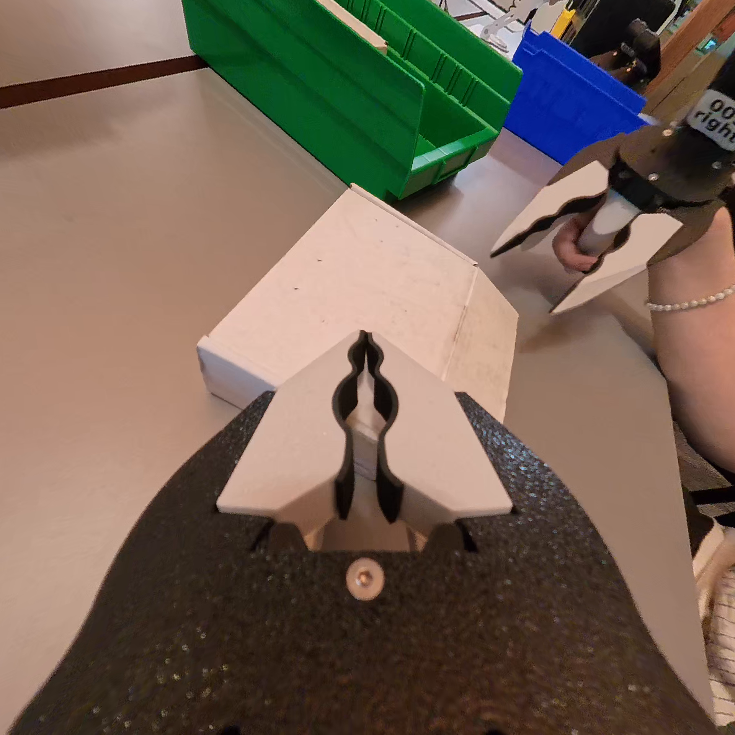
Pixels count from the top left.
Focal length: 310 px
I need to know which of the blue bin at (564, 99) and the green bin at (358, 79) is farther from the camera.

The blue bin

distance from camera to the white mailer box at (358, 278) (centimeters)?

Approx. 17.3 cm

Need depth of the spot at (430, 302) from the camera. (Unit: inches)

Approx. 7.3 in

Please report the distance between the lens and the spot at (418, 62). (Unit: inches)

Approx. 14.5 in

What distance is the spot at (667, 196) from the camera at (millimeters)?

Approx. 214 mm

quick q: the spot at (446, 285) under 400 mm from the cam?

Yes

